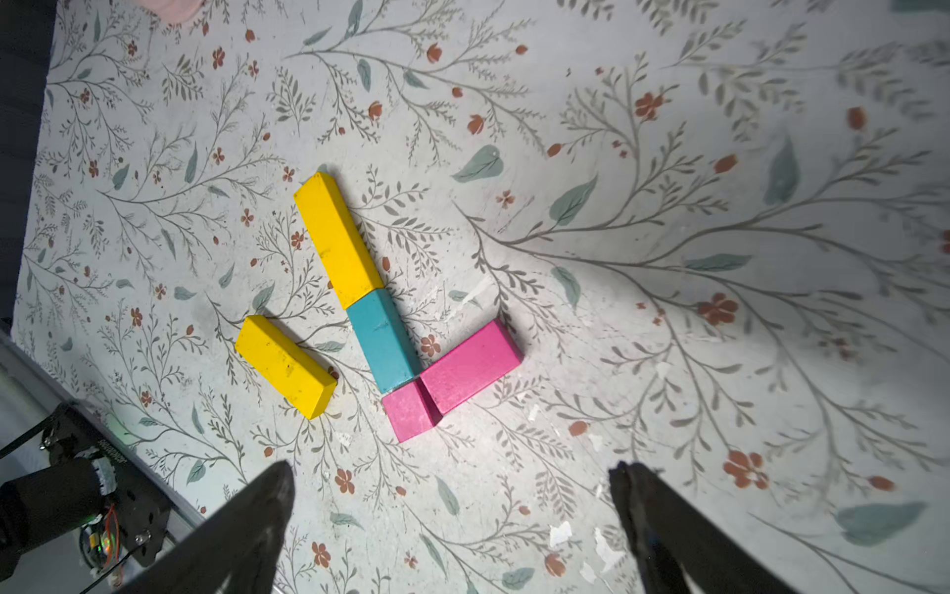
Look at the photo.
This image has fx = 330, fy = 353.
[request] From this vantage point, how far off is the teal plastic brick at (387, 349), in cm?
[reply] Approx. 22.3 cm.
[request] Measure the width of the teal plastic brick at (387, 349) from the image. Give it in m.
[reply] Approx. 0.033 m.
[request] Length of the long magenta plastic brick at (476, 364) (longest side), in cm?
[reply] Approx. 6.2 cm.
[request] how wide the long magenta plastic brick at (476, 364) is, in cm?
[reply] Approx. 2.8 cm.
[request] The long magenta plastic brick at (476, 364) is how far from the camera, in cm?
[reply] Approx. 20.2 cm.
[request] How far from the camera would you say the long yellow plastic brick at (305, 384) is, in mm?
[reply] Approx. 247 mm.
